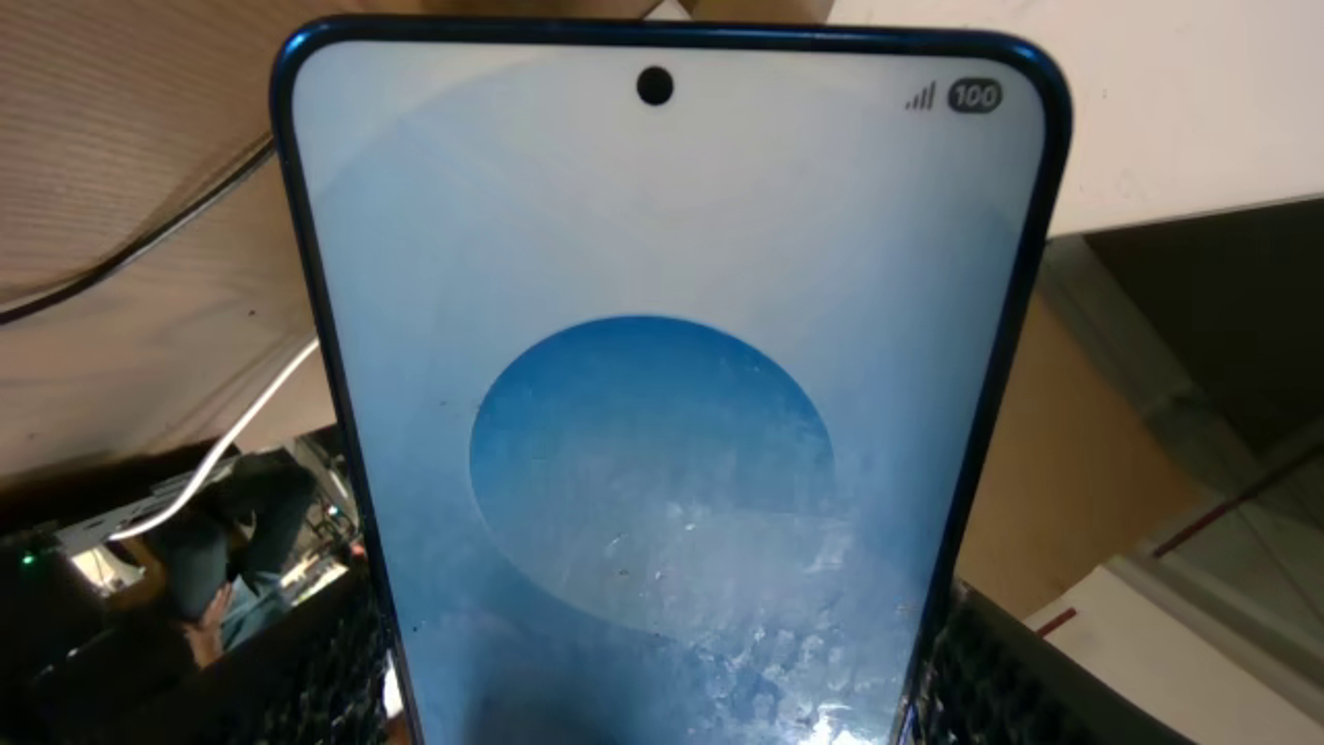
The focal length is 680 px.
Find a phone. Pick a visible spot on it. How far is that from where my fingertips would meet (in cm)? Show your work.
Where the fingertips would meet: at (660, 611), depth ≈ 9.5 cm
Phone: at (673, 234), depth ≈ 7.2 cm
Forward = object depth − fingertip depth = 7.2 − 9.5 = -2.3 cm
Right of the fingertips ≈ 0.2 cm
Down from the fingertips ≈ -4.8 cm
Total distance = √(forward² + right² + down²) = √((-2.3)² + 0.2² + (-4.8)²) = 5.3 cm
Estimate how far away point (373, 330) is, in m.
0.08
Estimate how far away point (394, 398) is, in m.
0.08
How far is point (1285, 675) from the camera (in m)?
2.05
